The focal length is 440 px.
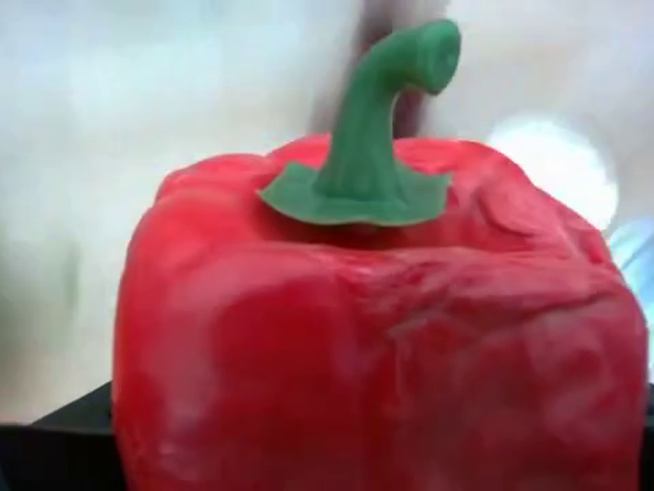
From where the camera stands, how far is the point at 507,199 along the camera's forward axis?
3.04 inches

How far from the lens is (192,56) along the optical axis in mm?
302

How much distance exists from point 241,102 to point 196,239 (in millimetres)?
258

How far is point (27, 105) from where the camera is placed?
28.0 cm

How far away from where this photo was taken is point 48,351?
0.25 metres

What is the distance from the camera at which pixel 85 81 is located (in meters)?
0.29

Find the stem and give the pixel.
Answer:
[380,116]

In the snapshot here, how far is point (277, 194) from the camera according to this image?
0.07 m

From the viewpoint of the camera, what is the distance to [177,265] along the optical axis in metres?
0.06

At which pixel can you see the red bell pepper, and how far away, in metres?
[374,328], 0.056 metres

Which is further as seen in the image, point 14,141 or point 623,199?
point 623,199

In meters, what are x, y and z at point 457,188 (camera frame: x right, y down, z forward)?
(0.023, -0.010, 0.078)

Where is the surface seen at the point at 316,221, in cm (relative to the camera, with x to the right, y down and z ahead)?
(-0.2, -0.4, 6.7)

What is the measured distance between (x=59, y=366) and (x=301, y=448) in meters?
0.25

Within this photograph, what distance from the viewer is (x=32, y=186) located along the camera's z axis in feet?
0.88

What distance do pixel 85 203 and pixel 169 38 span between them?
12.9 centimetres

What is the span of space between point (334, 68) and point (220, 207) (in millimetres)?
270

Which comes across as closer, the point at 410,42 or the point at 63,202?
the point at 410,42

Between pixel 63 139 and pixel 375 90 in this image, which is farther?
pixel 63 139
